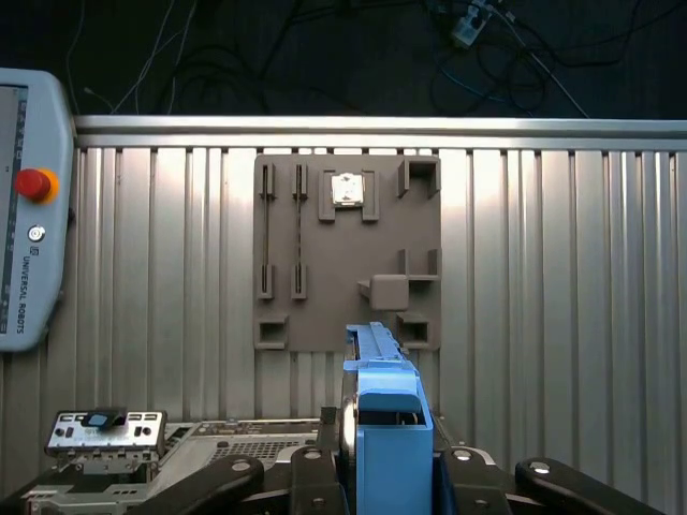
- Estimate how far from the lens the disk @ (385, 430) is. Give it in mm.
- 112 millimeters
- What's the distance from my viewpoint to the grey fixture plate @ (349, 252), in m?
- 0.470 meters
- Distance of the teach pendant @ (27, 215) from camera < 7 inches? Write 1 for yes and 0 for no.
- 0
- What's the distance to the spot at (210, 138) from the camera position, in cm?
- 48.0 centimeters
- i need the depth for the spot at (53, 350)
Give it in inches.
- 18.4 inches
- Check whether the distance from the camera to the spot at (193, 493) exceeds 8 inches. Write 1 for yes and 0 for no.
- 0
